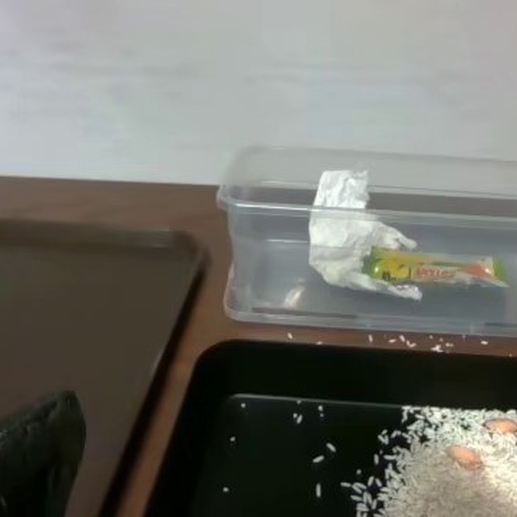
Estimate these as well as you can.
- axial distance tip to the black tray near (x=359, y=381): 17.3 cm
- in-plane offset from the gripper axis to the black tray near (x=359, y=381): Right: 3.6 cm, down: 13.1 cm
